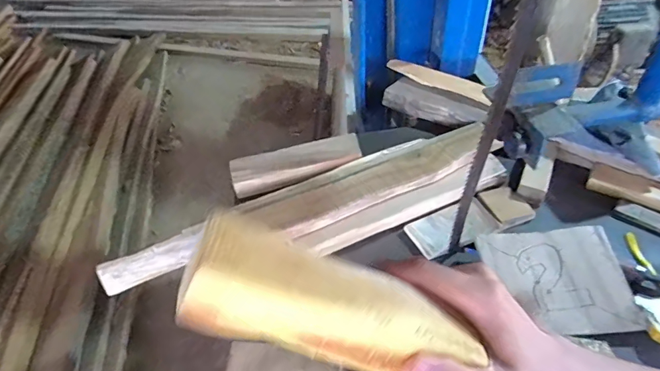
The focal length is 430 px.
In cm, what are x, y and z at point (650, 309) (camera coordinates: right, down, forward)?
(41.0, 15.8, 55.1)

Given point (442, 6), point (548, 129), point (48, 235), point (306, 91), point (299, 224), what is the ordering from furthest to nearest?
point (306, 91) → point (48, 235) → point (442, 6) → point (299, 224) → point (548, 129)

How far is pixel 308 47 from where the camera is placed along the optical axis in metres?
2.58

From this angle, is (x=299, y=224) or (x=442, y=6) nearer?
(x=299, y=224)

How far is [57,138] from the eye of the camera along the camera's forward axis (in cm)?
148.1

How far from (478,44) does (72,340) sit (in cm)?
128.3

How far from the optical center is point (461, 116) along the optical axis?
0.83 m

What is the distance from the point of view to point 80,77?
1.75 meters

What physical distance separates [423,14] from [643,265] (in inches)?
25.36

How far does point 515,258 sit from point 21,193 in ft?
4.52

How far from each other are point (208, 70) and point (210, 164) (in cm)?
74.4

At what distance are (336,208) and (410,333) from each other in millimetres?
437

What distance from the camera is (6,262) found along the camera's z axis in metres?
1.16

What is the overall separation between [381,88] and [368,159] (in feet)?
1.15

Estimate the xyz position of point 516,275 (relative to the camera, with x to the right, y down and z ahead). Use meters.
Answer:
(0.259, 0.124, 0.596)

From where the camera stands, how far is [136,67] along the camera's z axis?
211.0 centimetres

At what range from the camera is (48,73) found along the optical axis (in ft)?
5.03

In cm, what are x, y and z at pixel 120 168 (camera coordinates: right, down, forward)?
(-83.1, -6.9, 168.1)

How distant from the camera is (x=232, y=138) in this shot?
2.03m

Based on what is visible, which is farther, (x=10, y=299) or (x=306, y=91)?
(x=306, y=91)

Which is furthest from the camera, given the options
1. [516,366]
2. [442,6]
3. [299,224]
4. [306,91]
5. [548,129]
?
[306,91]

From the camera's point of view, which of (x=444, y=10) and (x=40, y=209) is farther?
(x=40, y=209)

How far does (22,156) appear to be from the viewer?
4.377 feet
